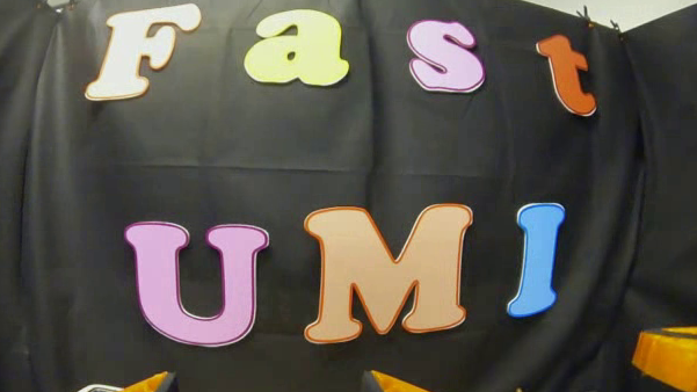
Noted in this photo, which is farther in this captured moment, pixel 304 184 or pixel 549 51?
pixel 549 51

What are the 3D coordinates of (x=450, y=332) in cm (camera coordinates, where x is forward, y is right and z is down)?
(70.9, 22.5, 31.5)

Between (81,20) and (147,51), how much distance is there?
0.325 meters

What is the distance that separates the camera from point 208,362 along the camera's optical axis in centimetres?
67.4

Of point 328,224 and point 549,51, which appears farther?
point 549,51

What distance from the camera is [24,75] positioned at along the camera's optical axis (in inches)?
25.87

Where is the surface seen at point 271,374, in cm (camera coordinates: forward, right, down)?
(67.8, -14.3, 42.1)

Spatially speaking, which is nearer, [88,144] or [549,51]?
[88,144]

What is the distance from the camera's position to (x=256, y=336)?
0.680 meters

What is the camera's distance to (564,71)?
775 mm

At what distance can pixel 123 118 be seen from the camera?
703mm

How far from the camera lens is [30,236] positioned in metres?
0.639

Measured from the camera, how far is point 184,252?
686mm

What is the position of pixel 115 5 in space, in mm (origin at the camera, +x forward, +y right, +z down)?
(742, -601, -616)

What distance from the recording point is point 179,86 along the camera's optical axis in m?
0.715

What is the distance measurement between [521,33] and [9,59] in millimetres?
1311

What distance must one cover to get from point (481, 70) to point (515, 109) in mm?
122

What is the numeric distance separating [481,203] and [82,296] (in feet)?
2.988

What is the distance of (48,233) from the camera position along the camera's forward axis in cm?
65.3

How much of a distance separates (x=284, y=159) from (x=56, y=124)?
0.602m

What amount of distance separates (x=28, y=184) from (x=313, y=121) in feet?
2.356
